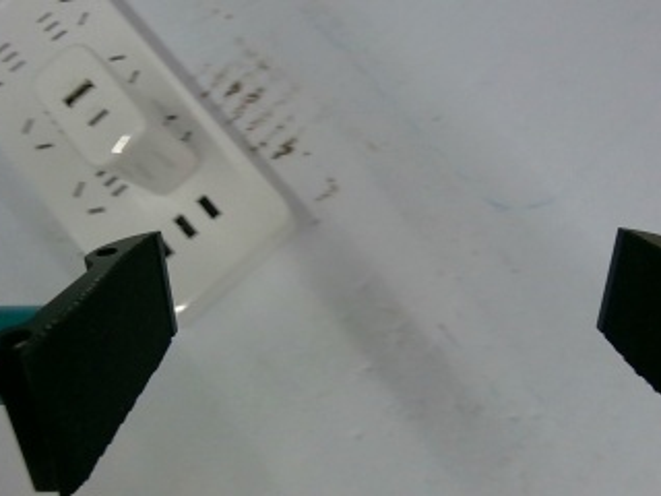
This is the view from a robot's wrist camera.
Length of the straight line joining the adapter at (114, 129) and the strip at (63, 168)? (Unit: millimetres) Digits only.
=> 69
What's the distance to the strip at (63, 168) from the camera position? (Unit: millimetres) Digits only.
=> 215
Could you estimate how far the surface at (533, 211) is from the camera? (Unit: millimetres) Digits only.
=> 236
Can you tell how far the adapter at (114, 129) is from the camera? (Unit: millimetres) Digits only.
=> 165
